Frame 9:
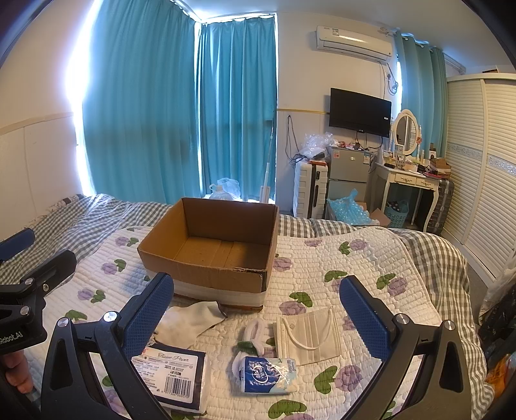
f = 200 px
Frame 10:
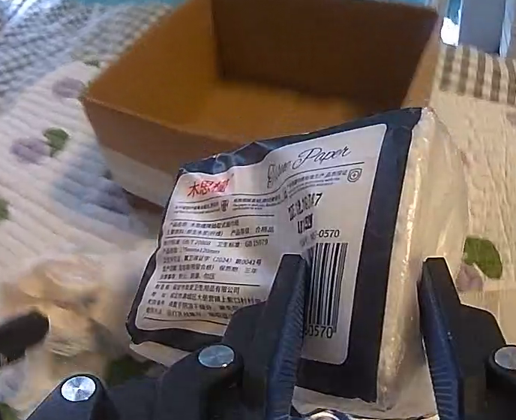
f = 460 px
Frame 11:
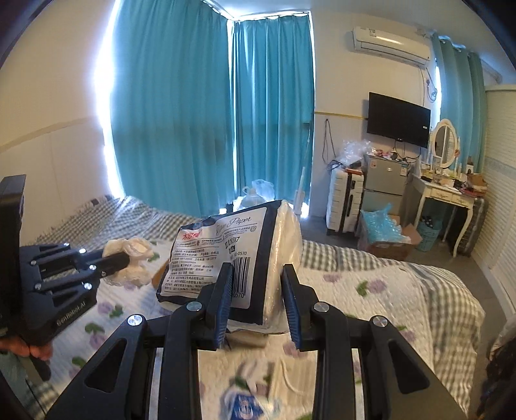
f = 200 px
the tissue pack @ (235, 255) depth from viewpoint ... 11.9 centimetres
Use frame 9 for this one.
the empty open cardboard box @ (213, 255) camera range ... 42.9 centimetres
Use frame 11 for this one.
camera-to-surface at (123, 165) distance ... 98.3 centimetres
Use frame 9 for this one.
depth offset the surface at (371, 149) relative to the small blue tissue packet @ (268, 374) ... 165.5 centimetres
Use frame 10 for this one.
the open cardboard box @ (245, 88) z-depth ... 45.3 centimetres
